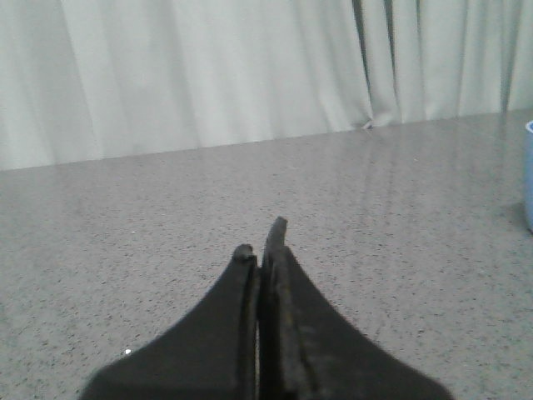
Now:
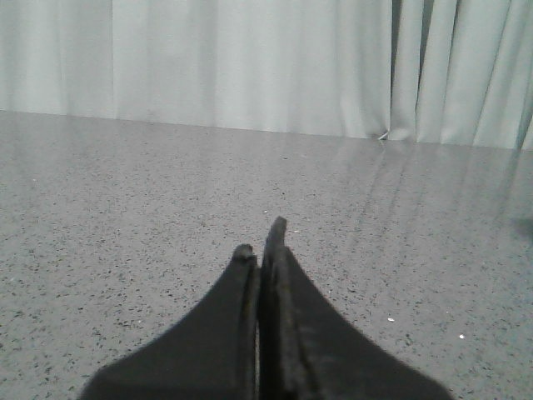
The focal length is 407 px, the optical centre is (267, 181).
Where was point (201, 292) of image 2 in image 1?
hidden
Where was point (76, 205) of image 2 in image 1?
[77, 274]
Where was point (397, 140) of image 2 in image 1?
[382, 126]
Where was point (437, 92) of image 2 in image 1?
[413, 71]
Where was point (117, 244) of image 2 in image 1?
[122, 314]
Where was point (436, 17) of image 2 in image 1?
out of view
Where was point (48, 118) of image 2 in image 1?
[37, 172]
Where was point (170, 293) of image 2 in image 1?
hidden
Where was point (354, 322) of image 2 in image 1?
hidden
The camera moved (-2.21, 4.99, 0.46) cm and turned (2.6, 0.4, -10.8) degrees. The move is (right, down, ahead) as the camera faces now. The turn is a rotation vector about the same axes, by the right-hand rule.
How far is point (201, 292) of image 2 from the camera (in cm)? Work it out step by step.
Same point in image 1: hidden, so can't triangulate
Depth ≈ 28.1 cm
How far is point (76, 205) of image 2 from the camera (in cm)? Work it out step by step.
Same point in image 1: (77, 274)
Lens distortion: small
With the camera's turn undone = (77, 274) rotated by (-2.6, -0.4, 10.8) degrees = (56, 256)
Disparity in y = 256 - 205 = 51 px
Pixels from centre = 256 - 181 = 75 px
Depth = (focal length · move down - pixels from centre · move ahead) / disparity = (407 · 4.99 - 75 · 0.46) / 51 = (2030.93 - 34.5) / 51 = 1996.43 / 51 = 39.1 cm
